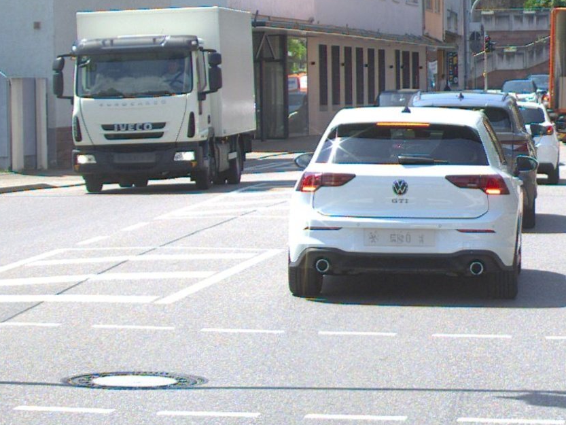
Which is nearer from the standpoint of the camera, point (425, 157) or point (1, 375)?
point (1, 375)

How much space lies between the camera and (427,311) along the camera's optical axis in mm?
16515

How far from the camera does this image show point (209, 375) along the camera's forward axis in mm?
12706

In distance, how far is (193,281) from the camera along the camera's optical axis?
18.6 m

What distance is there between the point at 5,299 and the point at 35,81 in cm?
3288

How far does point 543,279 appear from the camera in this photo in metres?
19.6

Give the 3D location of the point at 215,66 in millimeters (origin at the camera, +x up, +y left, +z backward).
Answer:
(2392, 1124, -38641)

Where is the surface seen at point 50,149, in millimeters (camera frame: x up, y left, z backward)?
(1367, 5008, -50647)

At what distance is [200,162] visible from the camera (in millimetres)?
38455

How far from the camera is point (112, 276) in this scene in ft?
62.8

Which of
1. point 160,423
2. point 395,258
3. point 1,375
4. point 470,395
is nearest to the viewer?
point 160,423

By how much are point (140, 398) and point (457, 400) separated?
1619 mm

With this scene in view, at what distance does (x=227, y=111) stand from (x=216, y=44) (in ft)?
4.33

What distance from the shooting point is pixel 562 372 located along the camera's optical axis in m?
12.9

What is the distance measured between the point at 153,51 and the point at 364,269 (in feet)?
73.1

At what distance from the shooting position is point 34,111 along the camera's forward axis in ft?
163

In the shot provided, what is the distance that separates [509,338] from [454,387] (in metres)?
2.52

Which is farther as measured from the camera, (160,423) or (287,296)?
(287,296)

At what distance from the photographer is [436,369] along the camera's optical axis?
13.1m

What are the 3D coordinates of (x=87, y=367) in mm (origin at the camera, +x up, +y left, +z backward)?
(-844, 1075, -12932)

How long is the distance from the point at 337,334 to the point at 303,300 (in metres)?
2.59

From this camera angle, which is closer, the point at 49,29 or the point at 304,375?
the point at 304,375

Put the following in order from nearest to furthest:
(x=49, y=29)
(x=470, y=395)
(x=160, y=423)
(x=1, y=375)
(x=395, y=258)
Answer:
(x=160, y=423) < (x=470, y=395) < (x=1, y=375) < (x=395, y=258) < (x=49, y=29)
